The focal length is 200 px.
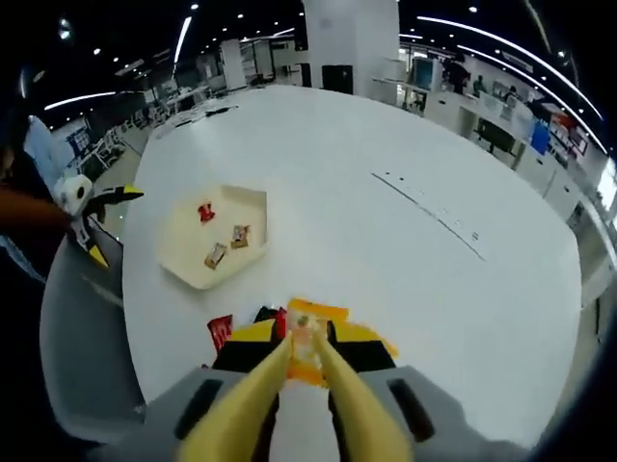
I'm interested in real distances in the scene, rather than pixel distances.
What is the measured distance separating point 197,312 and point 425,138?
30.91 inches

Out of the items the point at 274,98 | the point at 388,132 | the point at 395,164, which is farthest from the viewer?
the point at 274,98

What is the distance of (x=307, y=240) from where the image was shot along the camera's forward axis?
0.313 m

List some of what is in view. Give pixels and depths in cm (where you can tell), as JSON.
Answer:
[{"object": "red packets", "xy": [220, 332], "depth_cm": 21.2}, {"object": "cream tray", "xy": [183, 256], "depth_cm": 30.3}, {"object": "chair", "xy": [82, 356]}, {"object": "orange packet", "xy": [308, 336]}]

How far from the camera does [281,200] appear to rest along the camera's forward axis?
0.380 metres

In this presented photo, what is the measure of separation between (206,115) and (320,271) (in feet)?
3.908

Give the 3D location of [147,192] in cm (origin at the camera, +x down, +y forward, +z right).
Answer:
(-12.7, 47.5, -49.0)

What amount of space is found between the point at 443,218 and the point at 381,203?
0.129 metres

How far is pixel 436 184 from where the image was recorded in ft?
1.273

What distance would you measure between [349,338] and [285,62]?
23.086 feet

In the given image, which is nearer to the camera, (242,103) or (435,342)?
(435,342)

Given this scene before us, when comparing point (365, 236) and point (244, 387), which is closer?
point (244, 387)

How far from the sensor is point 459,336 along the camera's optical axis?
186 millimetres

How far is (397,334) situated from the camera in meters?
0.207

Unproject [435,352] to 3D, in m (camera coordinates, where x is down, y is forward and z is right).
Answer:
(0.149, 0.181, 0.160)

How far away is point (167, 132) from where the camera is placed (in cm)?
92.3

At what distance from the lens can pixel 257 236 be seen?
316mm

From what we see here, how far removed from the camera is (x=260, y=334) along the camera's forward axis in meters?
0.086
